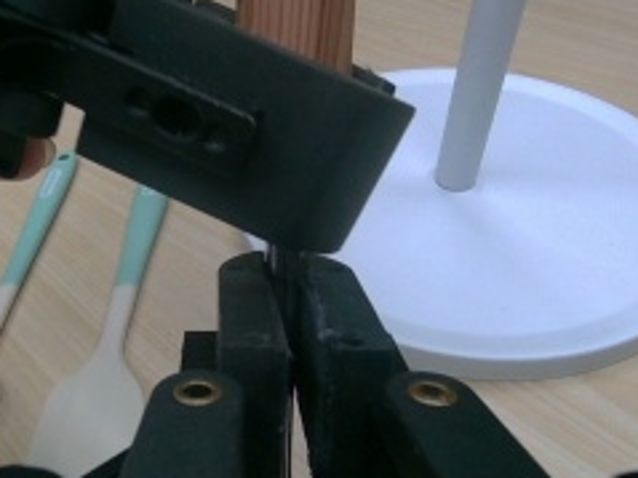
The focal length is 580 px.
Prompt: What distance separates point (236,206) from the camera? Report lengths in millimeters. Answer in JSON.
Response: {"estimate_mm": 84}

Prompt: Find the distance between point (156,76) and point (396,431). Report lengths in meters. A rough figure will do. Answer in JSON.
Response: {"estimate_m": 0.06}

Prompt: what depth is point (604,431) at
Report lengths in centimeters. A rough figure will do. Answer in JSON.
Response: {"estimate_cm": 21}

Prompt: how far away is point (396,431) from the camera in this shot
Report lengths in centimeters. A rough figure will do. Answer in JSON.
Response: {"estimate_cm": 7}

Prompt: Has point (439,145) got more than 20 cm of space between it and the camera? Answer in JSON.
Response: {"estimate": true}

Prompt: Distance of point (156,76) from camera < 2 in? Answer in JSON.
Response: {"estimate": false}

